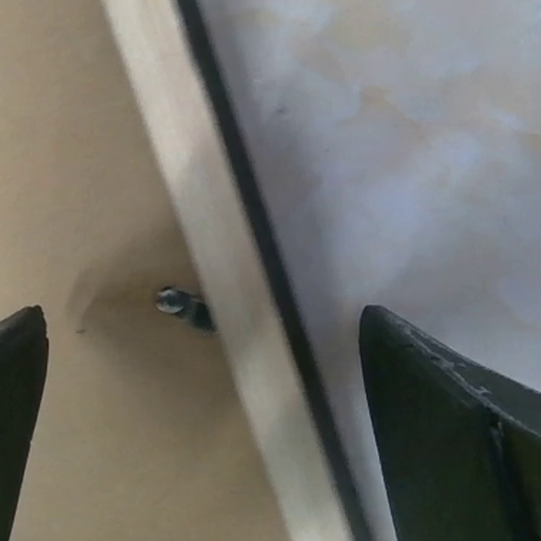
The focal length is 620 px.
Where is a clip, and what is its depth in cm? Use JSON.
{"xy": [182, 304], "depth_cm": 15.9}
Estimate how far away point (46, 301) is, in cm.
17.2
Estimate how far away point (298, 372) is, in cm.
15.3
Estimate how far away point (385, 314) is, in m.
0.136
